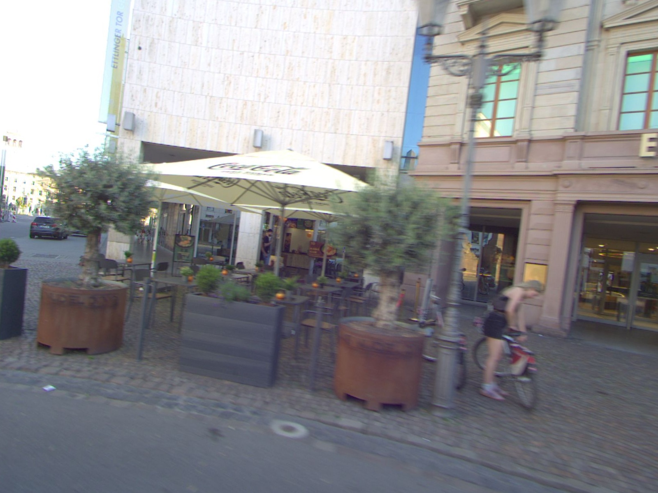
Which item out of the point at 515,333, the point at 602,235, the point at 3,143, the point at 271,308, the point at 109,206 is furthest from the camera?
the point at 3,143

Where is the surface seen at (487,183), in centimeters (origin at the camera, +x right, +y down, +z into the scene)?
(442, -170, 1162)

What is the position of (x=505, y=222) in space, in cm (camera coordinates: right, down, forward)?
(602, -77, 1425)

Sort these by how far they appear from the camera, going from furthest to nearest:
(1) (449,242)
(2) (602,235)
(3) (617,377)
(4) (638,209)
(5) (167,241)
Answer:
1. (5) (167,241)
2. (2) (602,235)
3. (4) (638,209)
4. (3) (617,377)
5. (1) (449,242)

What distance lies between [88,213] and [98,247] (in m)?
0.55

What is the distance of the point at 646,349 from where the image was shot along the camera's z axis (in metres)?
10.2

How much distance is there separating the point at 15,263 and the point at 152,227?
5.69 ft

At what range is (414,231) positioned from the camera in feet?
12.8

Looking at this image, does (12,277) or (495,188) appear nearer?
(12,277)

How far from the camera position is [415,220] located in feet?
12.7

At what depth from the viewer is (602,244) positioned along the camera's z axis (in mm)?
17831

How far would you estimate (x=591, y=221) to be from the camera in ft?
38.8

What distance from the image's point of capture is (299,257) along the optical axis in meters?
25.5

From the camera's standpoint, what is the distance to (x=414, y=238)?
12.3 ft

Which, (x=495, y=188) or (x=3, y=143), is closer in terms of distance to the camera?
(x=495, y=188)

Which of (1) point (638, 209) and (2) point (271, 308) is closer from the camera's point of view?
(2) point (271, 308)

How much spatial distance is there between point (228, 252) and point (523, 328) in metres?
17.5

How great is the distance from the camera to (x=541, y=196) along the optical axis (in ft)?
35.7

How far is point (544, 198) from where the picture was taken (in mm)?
10873

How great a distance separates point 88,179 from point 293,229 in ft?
72.8

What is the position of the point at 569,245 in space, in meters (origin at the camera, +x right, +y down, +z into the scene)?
(5.96, -0.02, 10.39)

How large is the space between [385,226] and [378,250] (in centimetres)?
38

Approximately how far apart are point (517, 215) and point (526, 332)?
8231 mm
